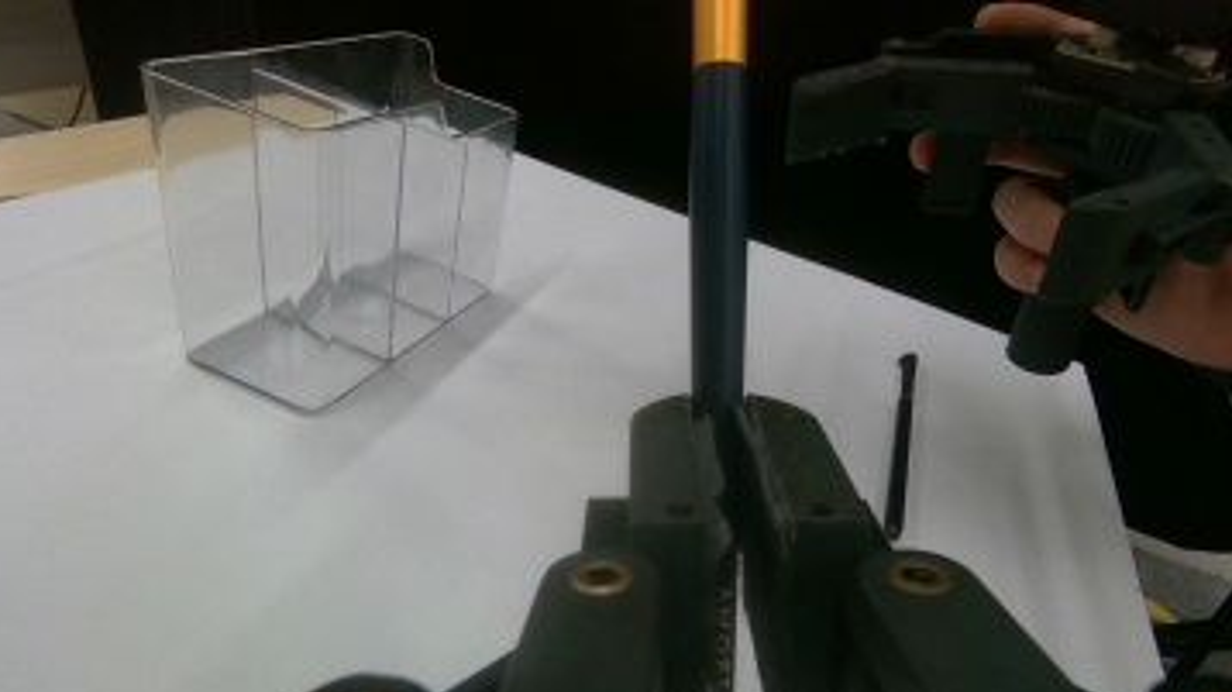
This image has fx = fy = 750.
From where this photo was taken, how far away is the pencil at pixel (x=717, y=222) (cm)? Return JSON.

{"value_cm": 9.1}

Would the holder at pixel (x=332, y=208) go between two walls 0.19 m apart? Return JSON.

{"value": true}

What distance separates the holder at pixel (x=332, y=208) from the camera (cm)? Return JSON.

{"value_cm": 22.3}

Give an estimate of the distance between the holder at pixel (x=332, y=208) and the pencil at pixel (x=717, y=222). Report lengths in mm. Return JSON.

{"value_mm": 172}

